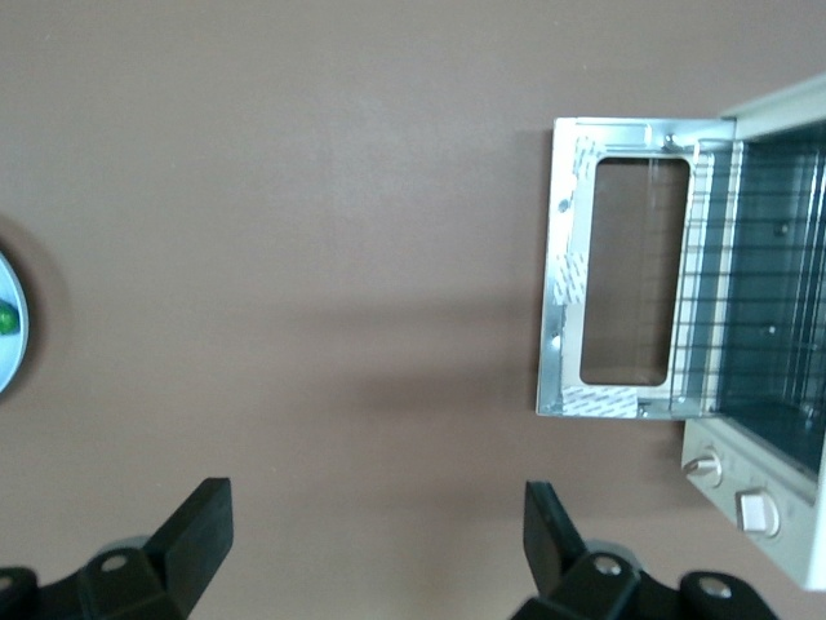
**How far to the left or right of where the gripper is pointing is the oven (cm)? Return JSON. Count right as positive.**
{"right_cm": 26.6}

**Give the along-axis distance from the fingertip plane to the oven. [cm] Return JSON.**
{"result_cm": 33.2}

